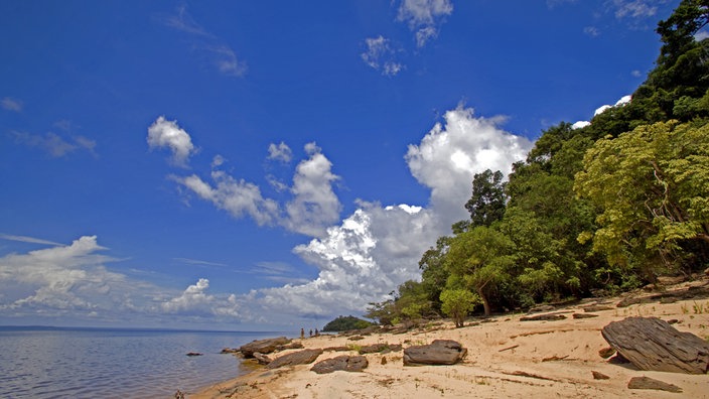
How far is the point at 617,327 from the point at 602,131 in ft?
148

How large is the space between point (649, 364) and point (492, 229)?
2589 centimetres

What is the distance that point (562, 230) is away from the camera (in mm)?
34438

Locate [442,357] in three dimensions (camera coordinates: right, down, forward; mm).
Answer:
(3419, 6115, 14102)

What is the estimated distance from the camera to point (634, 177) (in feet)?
63.5

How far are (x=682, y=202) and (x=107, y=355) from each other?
5563cm

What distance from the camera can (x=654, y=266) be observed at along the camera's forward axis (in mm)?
23109

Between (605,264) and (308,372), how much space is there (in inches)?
1193

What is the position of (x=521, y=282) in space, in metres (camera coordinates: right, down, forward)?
(14.62, 7.29, 31.88)

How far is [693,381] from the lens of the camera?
878cm

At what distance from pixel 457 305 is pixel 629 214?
452 inches

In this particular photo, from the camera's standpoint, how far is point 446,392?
987 cm

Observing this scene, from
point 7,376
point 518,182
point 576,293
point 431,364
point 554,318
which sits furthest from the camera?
point 518,182

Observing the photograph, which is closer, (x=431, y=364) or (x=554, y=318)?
(x=431, y=364)

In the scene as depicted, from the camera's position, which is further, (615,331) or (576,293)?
(576,293)

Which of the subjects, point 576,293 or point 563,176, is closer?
point 576,293

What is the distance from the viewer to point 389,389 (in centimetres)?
1086

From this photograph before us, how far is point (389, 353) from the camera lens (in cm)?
1862

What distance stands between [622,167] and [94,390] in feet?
102

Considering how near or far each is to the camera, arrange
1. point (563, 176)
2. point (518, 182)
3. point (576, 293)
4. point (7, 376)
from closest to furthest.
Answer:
point (7, 376)
point (576, 293)
point (563, 176)
point (518, 182)

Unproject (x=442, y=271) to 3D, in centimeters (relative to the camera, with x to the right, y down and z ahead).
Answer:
(1047, 856, 4319)

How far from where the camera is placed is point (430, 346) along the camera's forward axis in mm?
15188

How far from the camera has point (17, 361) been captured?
112 feet
